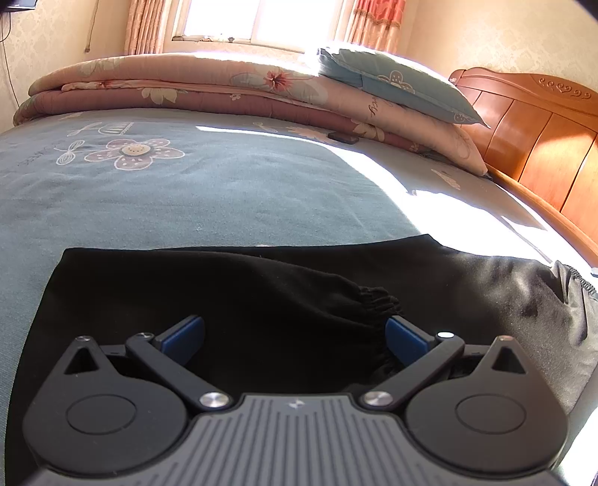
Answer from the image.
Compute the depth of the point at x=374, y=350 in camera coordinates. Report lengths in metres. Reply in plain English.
Seen from the camera, the point at x=374, y=350 lies at a depth of 0.137 metres.
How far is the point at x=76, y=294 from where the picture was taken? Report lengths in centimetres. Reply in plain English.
The point at x=76, y=294 has a depth from the camera of 13.3 centimetres.
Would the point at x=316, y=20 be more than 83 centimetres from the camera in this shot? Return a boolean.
true
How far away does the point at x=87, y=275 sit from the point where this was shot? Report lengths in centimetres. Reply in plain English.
In camera coordinates, the point at x=87, y=275 has a depth of 14.2 centimetres.
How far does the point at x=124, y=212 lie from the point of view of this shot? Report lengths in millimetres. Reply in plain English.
The distance from the camera to the point at x=124, y=212 is 244 millimetres.
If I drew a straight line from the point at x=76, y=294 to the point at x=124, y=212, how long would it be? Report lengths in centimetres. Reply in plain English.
Taking depth into account, the point at x=76, y=294 and the point at x=124, y=212 are 13.6 centimetres apart.
